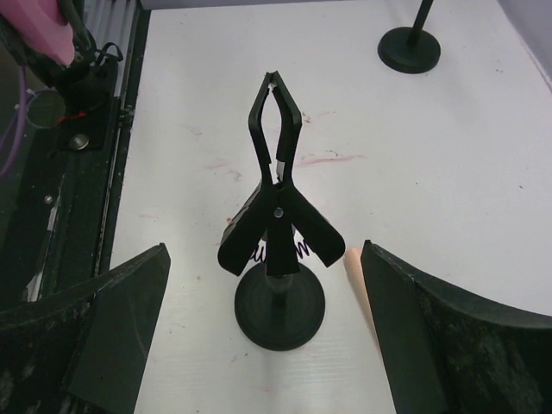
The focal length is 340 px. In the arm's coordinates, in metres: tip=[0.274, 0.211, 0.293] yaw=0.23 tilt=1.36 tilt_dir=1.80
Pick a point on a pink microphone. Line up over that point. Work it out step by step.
Pink microphone: pixel (39, 21)
Where the gripper would land: (264, 253)
Gap right in the image ≈ -0.138 m
Gap up in the image ≈ 0.143 m
Image right, in the arm's axes = (cos(yaw), sin(yaw)) = (cos(0.23), sin(0.23)) = (0.974, 0.228)
Image up, in the arm's axes = (-sin(yaw), cos(yaw)) = (-0.228, 0.974)
Move = gap right × image right + gap up × image up = -0.138 × (0.974, 0.228) + 0.143 × (-0.228, 0.974) = (-0.167, 0.108) m
New position = tip + move = (0.274, 0.211) + (-0.167, 0.108) = (0.107, 0.319) m
Distance to move = √((-0.167)² + 0.108²) = 0.199 m
Lined up already (within 0.02 m)? 0.199 ≥ 0.02, so no
